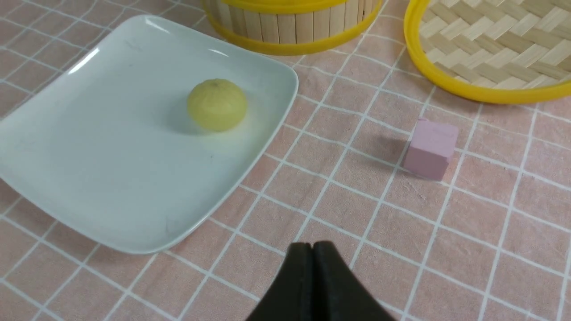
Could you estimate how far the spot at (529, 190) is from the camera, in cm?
Estimated at 34 centimeters.
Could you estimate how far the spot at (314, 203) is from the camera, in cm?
Estimated at 35 centimeters.
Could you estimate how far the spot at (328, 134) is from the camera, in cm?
Estimated at 39 centimeters.
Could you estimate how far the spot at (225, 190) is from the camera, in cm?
Estimated at 35 centimeters.
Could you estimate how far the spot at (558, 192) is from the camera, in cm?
Estimated at 34 centimeters.
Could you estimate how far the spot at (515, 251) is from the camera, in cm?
Estimated at 31 centimeters.
